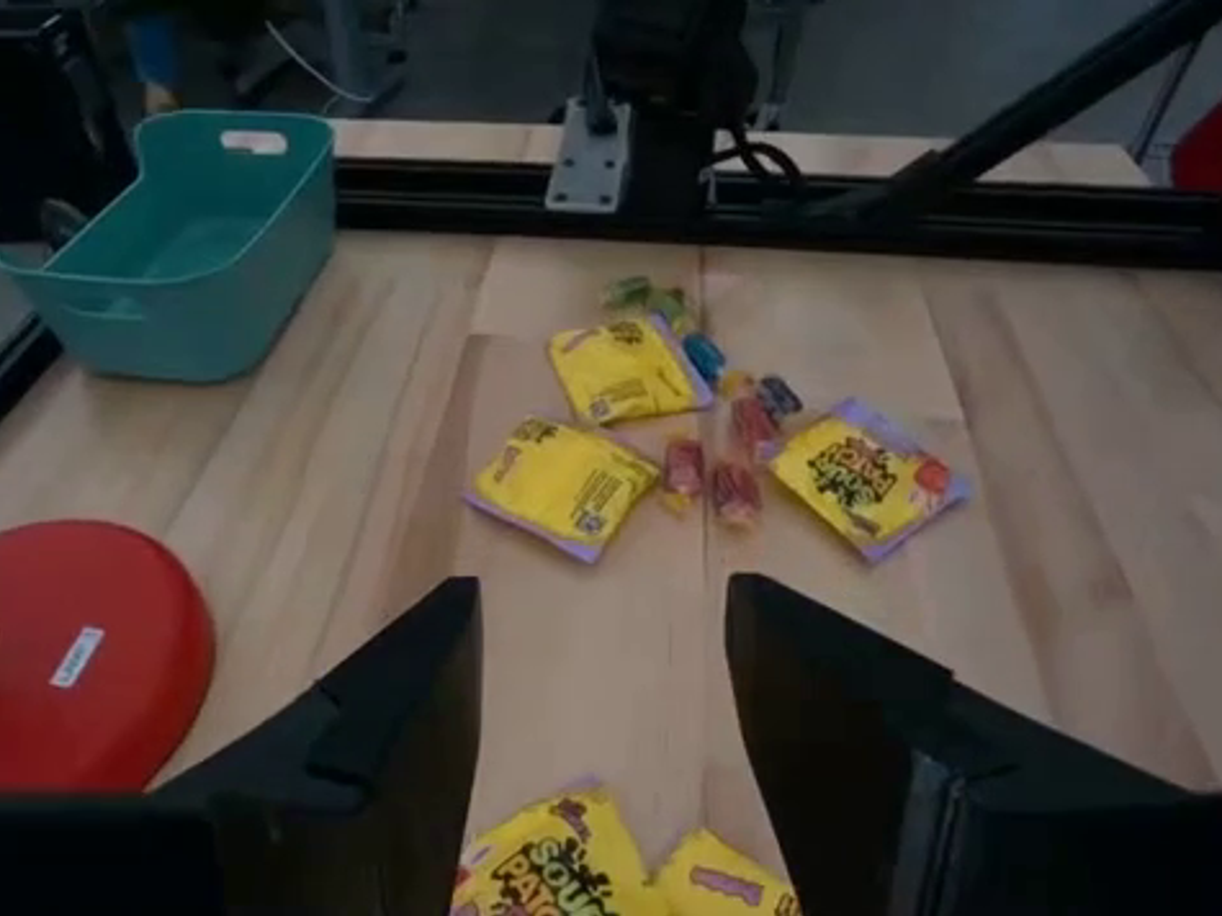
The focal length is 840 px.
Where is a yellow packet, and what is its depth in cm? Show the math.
Pixel: (623, 369)
Endpoints: (564, 386), (684, 357)
Size in the image = √((684 - 564)² + (386 - 357)²) = 123 px
Actual size ≈ 7.1 cm
Distance from the camera = focal length × actual size / size in the image = 840 × 7.1 / 123 = 48.5 cm
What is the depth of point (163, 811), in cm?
3.5
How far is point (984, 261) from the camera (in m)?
0.552
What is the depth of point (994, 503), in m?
0.400
